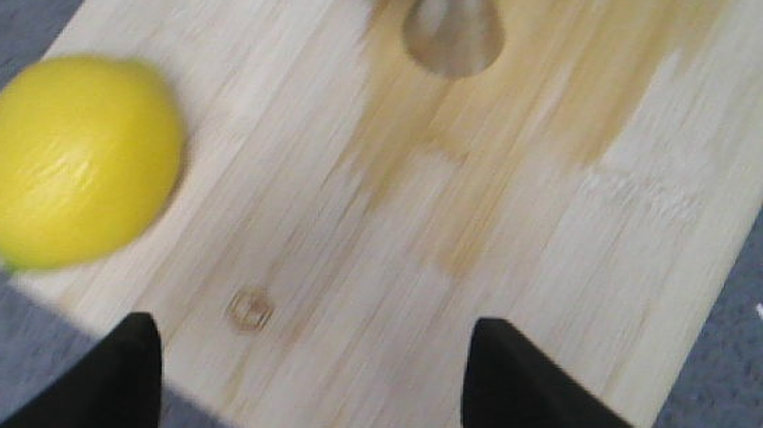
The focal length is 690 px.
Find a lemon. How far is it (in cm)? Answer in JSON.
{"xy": [76, 151], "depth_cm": 21.7}
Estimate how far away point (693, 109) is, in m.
0.264
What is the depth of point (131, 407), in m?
0.095
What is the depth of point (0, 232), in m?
0.222
